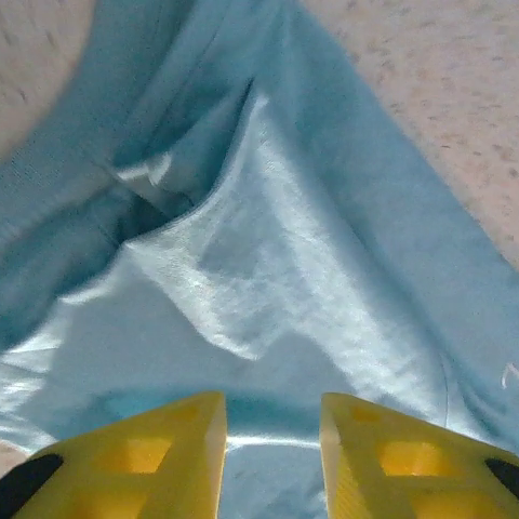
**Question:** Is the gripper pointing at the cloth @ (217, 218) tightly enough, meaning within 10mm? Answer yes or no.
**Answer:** no

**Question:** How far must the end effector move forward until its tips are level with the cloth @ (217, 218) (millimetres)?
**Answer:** Roughly 76mm ahead of the tips.

